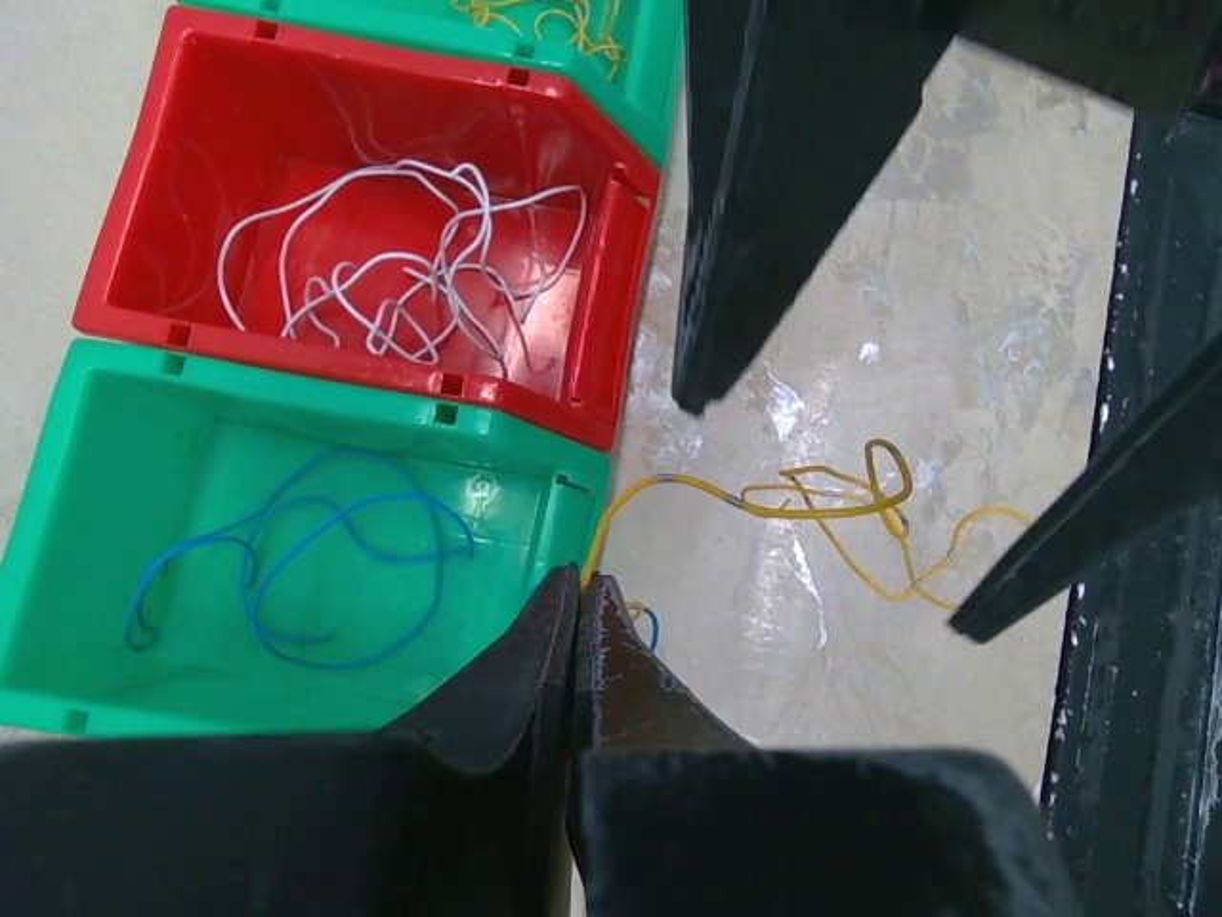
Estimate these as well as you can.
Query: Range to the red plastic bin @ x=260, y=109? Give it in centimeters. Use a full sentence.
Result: The distance from the camera to the red plastic bin @ x=260, y=109 is 29.0 centimeters.
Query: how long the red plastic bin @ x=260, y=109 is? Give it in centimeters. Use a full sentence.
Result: At its longest, the red plastic bin @ x=260, y=109 measures roughly 18.3 centimeters.
